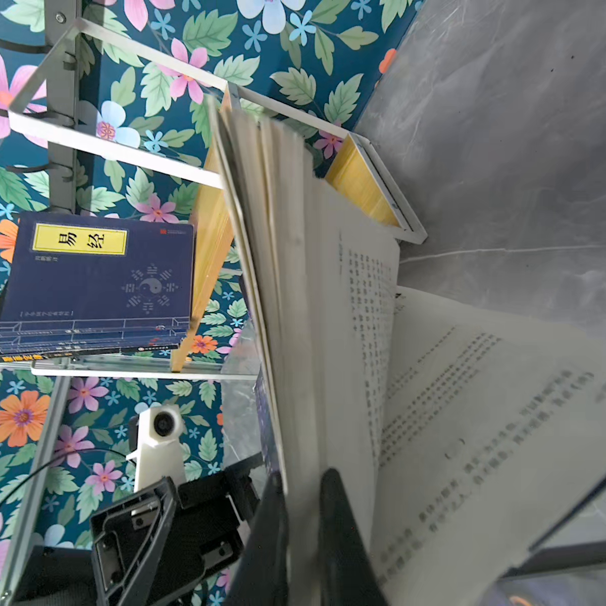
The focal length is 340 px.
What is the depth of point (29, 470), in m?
0.731
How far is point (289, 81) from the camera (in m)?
0.507
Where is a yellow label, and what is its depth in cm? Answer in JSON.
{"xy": [54, 238], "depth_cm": 38.8}
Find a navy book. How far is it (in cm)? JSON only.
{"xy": [102, 274], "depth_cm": 38.8}
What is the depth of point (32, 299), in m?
0.361
